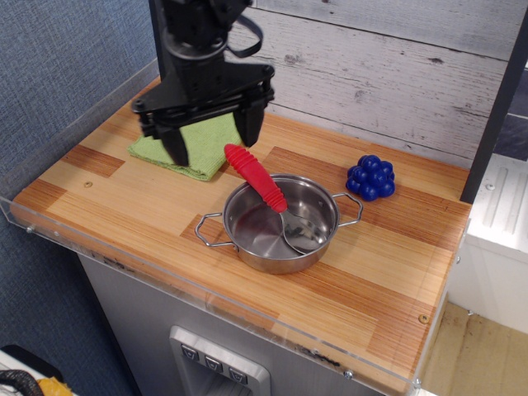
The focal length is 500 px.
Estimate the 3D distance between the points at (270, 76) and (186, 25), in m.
0.080
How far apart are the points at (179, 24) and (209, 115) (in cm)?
8.4
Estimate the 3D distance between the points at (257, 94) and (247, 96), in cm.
0.8
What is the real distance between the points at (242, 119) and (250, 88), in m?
0.030
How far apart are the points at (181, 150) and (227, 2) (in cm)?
12.4
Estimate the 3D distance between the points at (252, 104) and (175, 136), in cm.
5.9
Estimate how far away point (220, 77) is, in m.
0.329
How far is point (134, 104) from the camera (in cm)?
33.7
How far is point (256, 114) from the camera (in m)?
0.366
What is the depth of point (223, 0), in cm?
27.6
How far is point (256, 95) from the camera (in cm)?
36.0
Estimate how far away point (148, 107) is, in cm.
33.6
